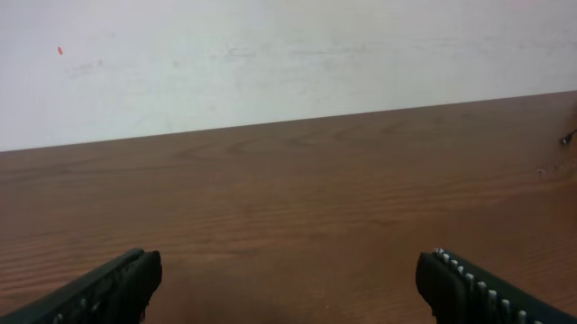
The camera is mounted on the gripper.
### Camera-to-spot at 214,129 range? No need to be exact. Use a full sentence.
The camera depth at the spot at 214,129 is 603 mm.

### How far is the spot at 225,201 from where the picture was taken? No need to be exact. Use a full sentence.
The image puts the spot at 225,201 at a depth of 398 mm.

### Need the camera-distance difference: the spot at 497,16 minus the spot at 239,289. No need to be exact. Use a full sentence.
The distance from the camera to the spot at 497,16 minus the distance to the spot at 239,289 comes out to 376 mm.

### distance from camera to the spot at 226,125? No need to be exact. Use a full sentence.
Seen from the camera, the spot at 226,125 lies at a depth of 607 mm.

